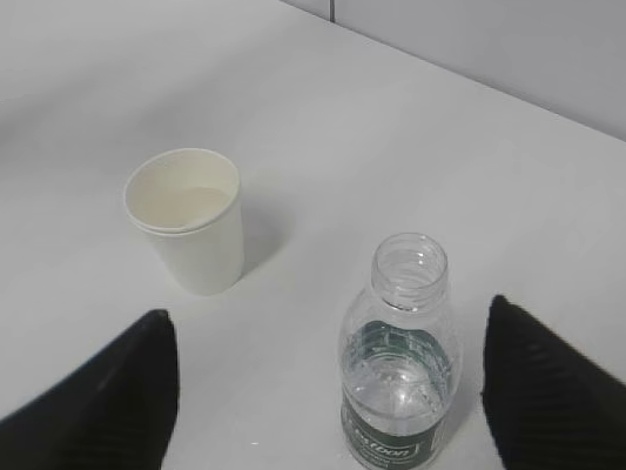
In this photo, of the spot at pixel (617, 128) and the spot at pixel (264, 418), the one closer to the camera is the spot at pixel (264, 418).
The estimated depth of the spot at pixel (257, 230) from the camera is 47.0 cm.
Seen from the camera, the spot at pixel (483, 14) lies at a depth of 52.9 cm.
In this image, the depth of the spot at pixel (344, 378) is roughly 27.7 cm.
